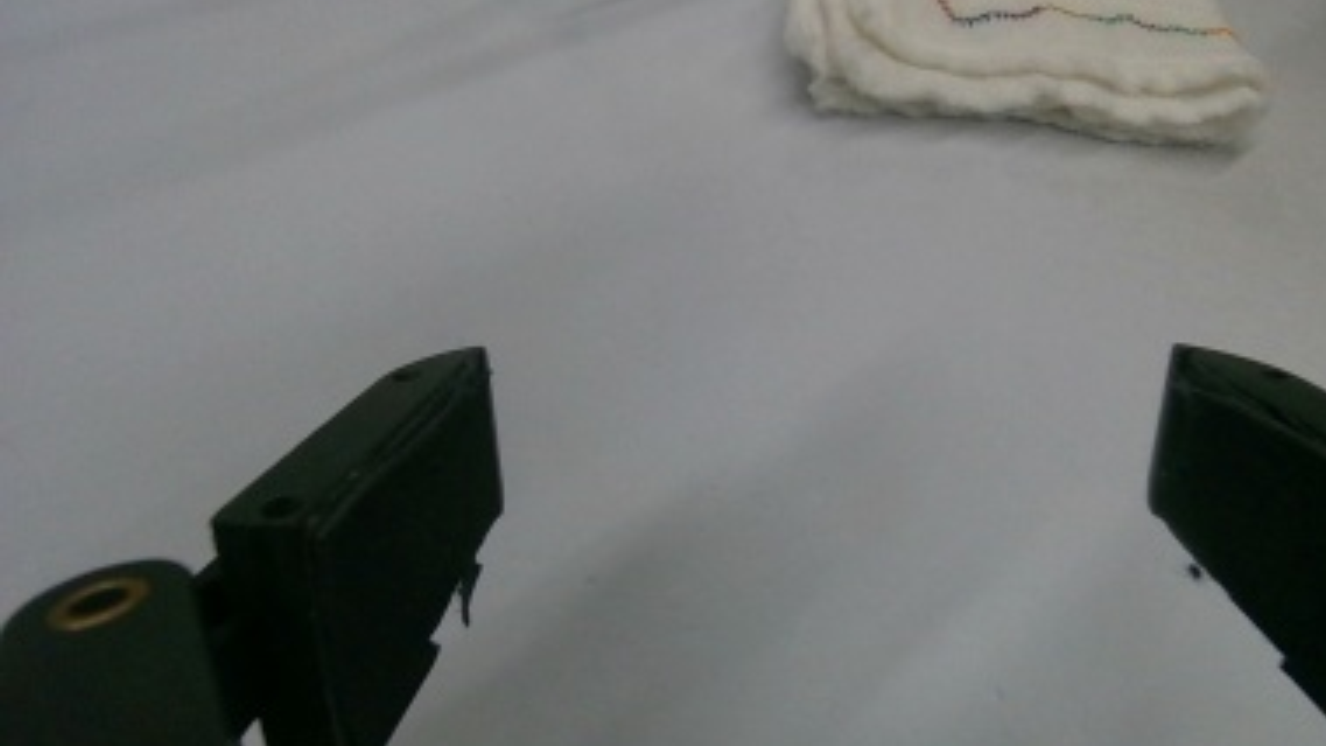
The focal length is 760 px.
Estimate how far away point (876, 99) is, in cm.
20.9
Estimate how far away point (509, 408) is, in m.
0.151
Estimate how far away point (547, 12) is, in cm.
22.7
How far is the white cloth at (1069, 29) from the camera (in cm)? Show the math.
Actual size ≈ 13.4 cm
Endpoints: (788, 29), (1226, 29)
Apparent size = 1226 − 788 = 438 px
Depth = focal length × actual size / apparent size = 760 × 13.4 / 438 = 23.3 cm
